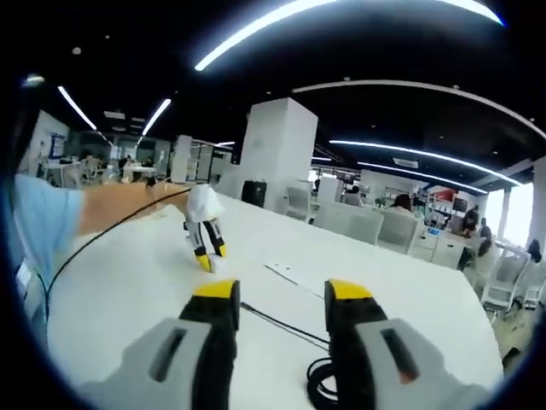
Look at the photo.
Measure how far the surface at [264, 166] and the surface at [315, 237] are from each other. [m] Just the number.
2.16
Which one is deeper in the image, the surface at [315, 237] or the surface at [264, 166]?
surface at [264, 166]
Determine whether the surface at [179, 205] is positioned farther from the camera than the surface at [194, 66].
No.
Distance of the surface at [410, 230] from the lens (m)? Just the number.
1.31
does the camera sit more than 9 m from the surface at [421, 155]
No.
